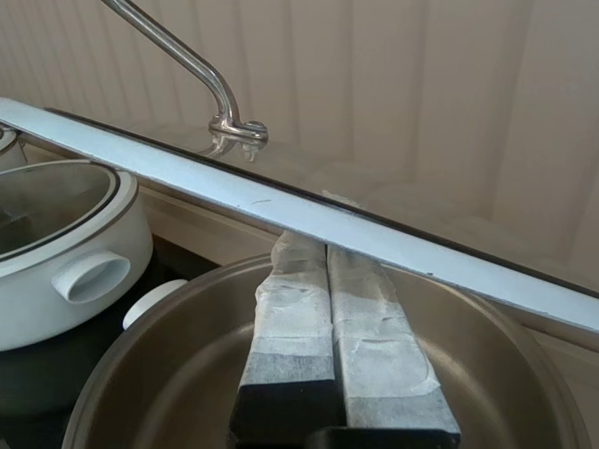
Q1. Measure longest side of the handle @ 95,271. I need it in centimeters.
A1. 7.9 centimeters

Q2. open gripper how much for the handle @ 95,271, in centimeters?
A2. 5.2 centimeters

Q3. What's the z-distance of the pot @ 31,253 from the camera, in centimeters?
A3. 46.0 centimeters

